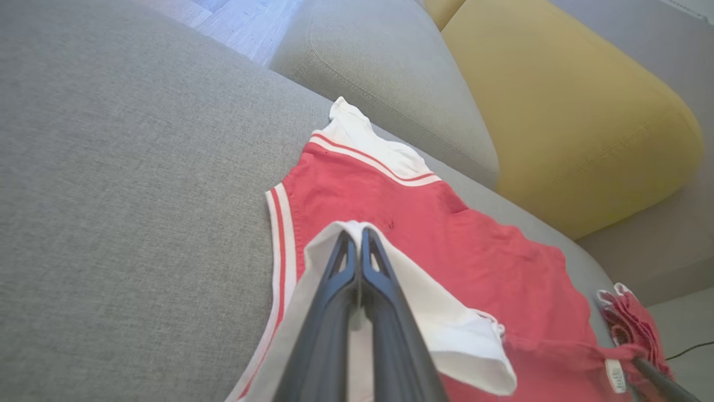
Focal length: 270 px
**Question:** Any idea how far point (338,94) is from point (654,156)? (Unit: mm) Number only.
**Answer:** 653

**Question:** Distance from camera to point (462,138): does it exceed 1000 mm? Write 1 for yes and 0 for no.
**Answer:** 0

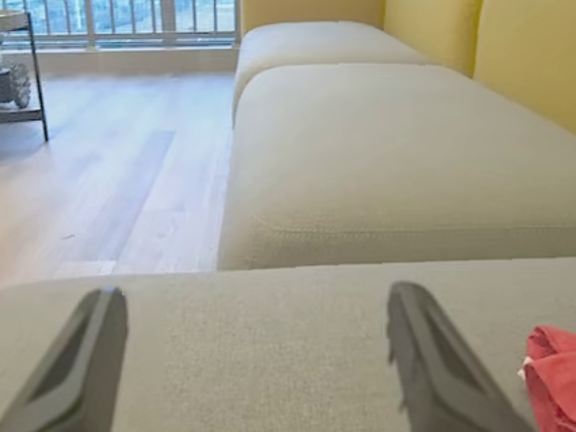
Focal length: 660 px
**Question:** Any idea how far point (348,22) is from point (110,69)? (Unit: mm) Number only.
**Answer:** 1702

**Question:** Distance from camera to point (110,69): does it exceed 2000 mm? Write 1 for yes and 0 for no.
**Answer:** 1

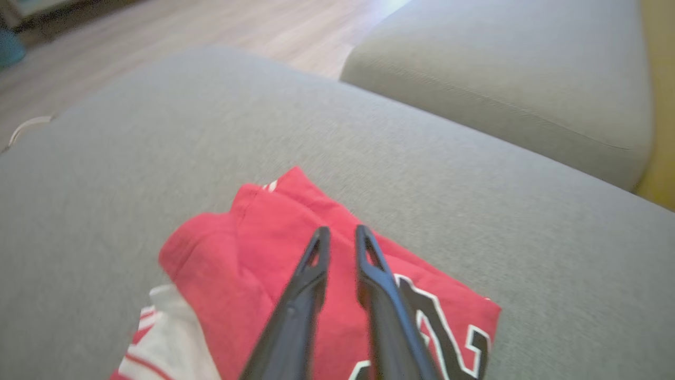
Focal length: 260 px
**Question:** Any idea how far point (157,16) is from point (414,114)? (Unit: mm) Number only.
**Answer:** 2571

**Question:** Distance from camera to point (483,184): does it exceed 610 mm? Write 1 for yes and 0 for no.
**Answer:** 0

